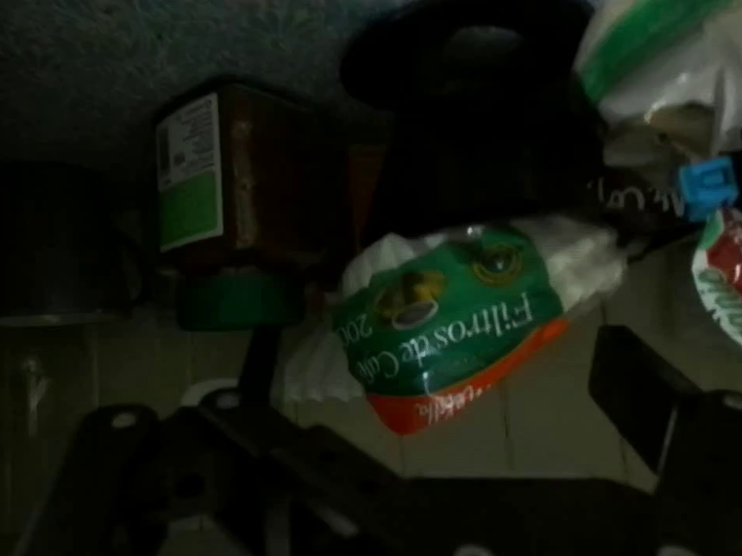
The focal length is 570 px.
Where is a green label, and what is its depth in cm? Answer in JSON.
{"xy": [447, 312], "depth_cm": 20.5}
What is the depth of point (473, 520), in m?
0.076
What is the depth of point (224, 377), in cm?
47.5
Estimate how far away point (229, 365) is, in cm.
47.5
